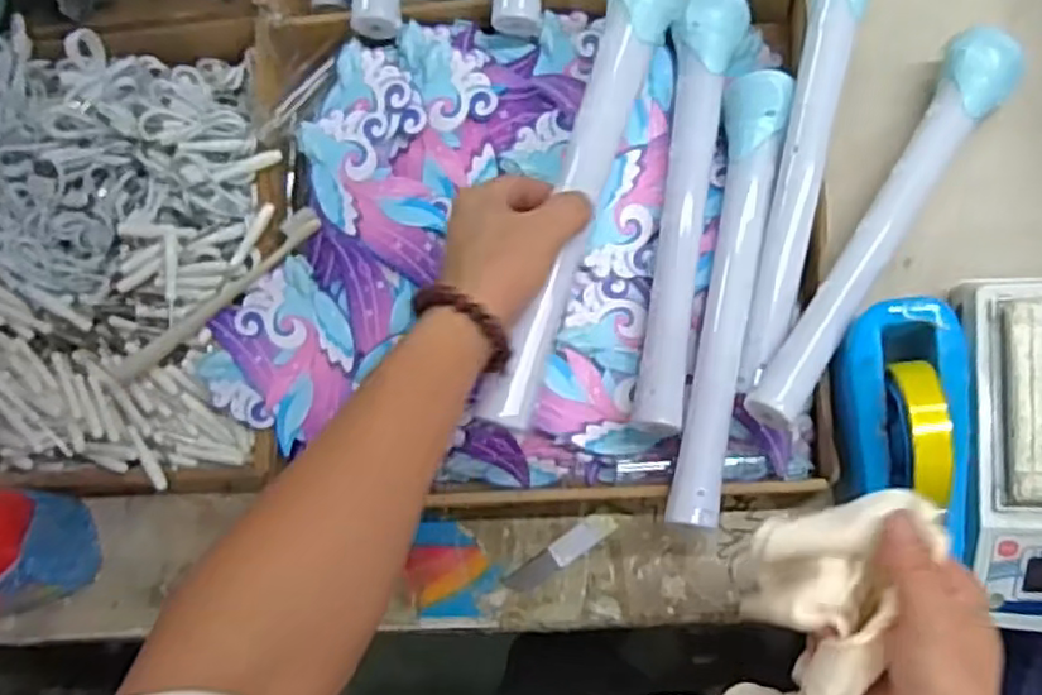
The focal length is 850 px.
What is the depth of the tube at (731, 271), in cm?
55.1
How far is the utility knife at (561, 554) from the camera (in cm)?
62.2
